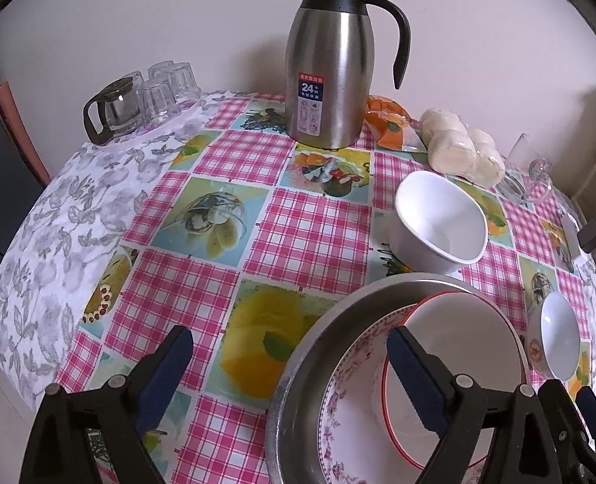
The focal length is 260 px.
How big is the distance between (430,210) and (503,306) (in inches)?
6.16

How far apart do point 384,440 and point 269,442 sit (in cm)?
8.6

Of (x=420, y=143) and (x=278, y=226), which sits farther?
(x=420, y=143)

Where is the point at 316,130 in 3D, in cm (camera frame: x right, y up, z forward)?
(2.8, 16.2, 34.3)

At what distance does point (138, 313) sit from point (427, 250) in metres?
0.286

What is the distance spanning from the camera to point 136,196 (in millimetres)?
303

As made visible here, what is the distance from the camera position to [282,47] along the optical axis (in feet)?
1.334

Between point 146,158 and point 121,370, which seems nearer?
point 121,370

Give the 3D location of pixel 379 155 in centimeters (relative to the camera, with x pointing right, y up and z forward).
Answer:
(12.6, 13.4, 36.3)

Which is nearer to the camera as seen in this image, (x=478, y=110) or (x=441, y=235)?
(x=441, y=235)

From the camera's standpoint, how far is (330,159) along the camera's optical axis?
1.145 feet

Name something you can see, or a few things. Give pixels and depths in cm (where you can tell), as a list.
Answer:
- squarish white bowl (439,218): 28.0 cm
- round white bowl (559,334)
- small glass pot (111,106)
- steel thermos jug (331,73): 27.1 cm

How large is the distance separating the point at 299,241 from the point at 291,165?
0.400 feet

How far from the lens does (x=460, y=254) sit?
0.241 m

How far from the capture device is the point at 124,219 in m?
0.280

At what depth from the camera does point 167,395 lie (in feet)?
0.225

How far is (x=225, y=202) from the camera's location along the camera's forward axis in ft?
0.976

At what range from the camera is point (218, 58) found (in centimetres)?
43.7
